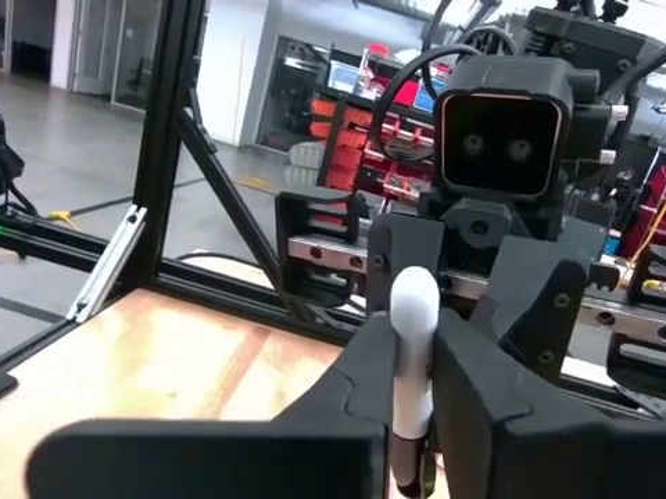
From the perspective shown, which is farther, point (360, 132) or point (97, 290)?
point (360, 132)

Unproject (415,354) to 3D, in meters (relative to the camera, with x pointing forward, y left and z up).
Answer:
(0.093, -0.017, -0.022)

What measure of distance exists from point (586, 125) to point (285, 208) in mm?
135

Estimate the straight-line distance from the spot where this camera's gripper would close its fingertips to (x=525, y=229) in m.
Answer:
0.096

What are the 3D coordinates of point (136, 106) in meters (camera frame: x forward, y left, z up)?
(5.412, 2.291, 1.684)

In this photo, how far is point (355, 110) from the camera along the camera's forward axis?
2405mm

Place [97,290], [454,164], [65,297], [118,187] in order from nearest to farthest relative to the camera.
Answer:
[454,164], [97,290], [65,297], [118,187]

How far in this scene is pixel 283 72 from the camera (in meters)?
4.988

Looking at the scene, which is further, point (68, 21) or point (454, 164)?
point (68, 21)

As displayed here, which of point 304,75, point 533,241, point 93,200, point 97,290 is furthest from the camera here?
point 304,75

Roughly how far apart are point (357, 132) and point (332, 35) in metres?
2.865

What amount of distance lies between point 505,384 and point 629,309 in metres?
0.125

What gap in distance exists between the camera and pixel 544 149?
17.0 cm

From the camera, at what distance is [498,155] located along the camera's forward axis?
0.180 meters

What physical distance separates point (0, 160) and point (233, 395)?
432mm

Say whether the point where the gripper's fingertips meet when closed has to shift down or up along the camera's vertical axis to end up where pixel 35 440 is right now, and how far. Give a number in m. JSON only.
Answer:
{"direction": "down", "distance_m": 0.120}

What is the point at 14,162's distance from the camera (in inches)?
23.79

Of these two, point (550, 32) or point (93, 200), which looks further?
point (93, 200)

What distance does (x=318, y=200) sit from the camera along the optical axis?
20.6 centimetres

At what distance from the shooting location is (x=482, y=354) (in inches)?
3.06

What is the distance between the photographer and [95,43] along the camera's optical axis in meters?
5.176

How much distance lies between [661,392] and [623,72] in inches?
5.64

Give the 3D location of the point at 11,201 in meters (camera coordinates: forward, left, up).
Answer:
(0.634, 0.434, 0.065)

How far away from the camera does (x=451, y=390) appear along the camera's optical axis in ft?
0.251

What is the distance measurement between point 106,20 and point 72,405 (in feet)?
19.321

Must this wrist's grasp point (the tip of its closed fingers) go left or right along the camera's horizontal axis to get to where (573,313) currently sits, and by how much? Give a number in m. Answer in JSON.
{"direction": "right", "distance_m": 0.066}

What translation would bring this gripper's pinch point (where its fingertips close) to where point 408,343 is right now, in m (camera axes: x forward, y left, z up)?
(-0.015, 0.002, 0.000)
